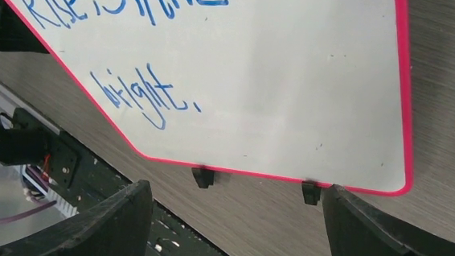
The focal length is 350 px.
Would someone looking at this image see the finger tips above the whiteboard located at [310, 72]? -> No
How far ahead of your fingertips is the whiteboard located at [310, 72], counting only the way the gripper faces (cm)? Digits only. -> 11.6
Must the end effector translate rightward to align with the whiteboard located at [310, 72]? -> Yes
